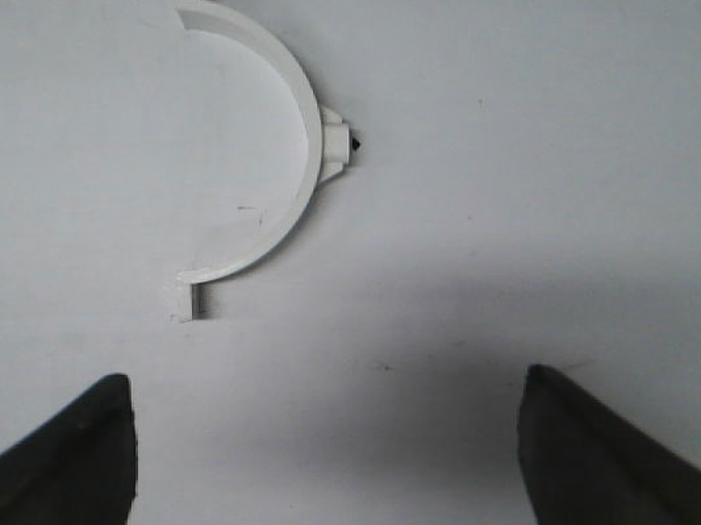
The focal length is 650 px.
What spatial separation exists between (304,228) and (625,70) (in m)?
0.17

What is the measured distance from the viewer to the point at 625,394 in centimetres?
30.3

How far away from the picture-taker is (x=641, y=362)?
0.30m

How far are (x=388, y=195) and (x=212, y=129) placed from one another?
0.283 feet

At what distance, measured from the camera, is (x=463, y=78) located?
304 millimetres

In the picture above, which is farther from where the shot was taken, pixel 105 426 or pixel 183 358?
pixel 183 358

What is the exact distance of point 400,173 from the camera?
29.9 centimetres

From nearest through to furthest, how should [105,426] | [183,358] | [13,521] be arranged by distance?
[13,521], [105,426], [183,358]

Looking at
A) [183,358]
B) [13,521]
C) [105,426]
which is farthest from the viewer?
[183,358]

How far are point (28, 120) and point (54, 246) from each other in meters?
0.06

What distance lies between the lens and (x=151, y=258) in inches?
11.29

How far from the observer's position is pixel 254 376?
0.29 m

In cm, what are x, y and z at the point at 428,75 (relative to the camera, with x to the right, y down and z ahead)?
(3.6, -8.7, 30.3)

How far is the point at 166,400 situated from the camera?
0.28 m

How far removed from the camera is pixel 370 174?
298 mm

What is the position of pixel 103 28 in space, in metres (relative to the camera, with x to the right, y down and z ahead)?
(-0.113, -0.107, 0.290)

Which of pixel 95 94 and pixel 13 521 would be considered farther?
pixel 95 94

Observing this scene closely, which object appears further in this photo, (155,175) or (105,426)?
(155,175)

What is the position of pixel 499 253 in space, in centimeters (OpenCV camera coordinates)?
(6.8, -0.4, 30.1)

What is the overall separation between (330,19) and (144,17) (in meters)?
0.09

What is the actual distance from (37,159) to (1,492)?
0.791ft

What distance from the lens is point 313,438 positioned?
0.947 ft

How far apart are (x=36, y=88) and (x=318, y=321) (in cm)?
16.4
